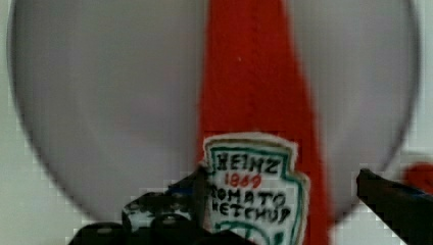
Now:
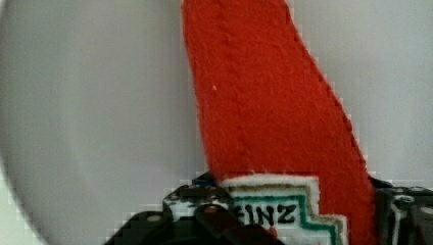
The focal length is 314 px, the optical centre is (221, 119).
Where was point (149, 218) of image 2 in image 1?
on the gripper
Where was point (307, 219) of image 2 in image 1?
moved
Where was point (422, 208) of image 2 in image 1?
on the gripper
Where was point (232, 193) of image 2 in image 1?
on the gripper
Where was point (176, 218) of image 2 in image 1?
on the gripper
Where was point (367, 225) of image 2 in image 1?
moved
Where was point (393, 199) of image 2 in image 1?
on the gripper
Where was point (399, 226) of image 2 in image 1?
on the gripper
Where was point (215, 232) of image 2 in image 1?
on the gripper
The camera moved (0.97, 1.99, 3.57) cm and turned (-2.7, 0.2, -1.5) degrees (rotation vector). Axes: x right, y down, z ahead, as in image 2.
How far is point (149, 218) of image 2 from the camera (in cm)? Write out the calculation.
Match in image 1: it moves with the camera, so can't triangulate
Depth by eye ≈ 10.0 cm
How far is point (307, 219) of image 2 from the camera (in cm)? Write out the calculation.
Match in image 1: it moved, so can't triangulate
Depth by eye ≈ 12.7 cm
